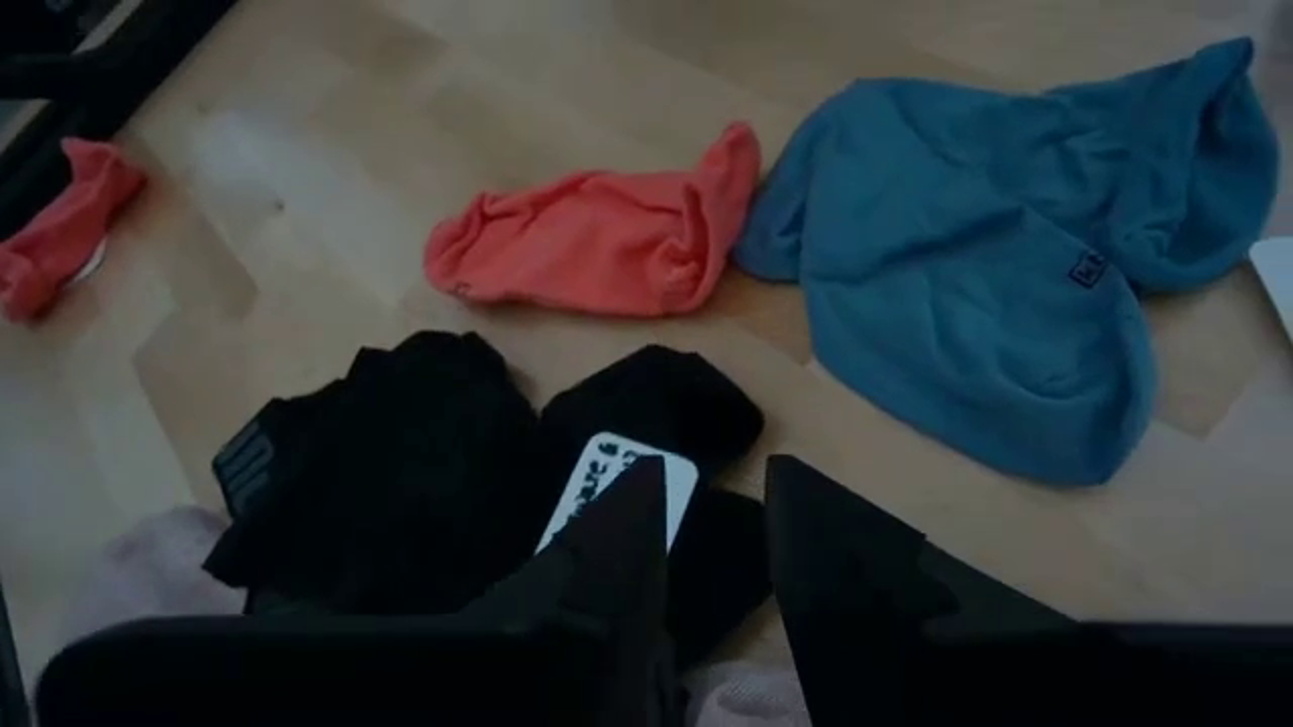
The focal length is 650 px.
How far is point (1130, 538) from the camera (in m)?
0.171
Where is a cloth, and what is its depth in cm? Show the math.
Position in the image: (972, 215)
Edge pixels: (841, 95), (1177, 290)
Apparent size = √((1177 − 841)² + (290 − 95)²) = 388 px
True size ≈ 12.7 cm
Depth = focal length × true size / apparent size = 650 × 12.7 / 388 = 21.3 cm
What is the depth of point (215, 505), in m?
0.305
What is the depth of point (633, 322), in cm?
25.6
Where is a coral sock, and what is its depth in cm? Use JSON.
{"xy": [51, 245], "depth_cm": 42.4}
